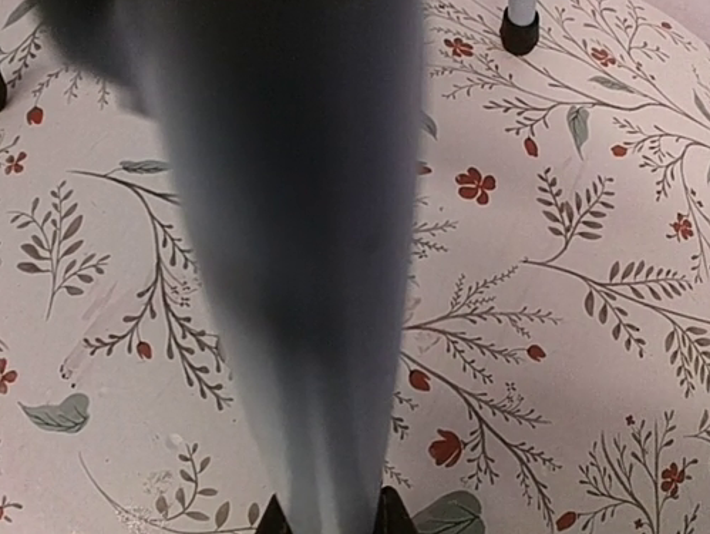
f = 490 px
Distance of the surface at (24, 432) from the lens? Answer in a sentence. The z-distance from the camera to the surface at (24, 432) is 13.3 centimeters.
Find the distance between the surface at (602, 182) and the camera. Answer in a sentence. The depth of the surface at (602, 182) is 19.6 centimeters.
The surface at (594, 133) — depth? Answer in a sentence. Looking through the camera, the surface at (594, 133) is about 20.7 centimeters away.
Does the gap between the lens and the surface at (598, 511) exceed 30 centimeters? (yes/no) no
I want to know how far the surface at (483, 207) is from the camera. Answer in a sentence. The distance between the lens and the surface at (483, 207) is 18.4 centimeters.
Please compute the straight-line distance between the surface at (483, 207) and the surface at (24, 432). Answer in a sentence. The straight-line distance between the surface at (483, 207) and the surface at (24, 432) is 18.8 centimeters.
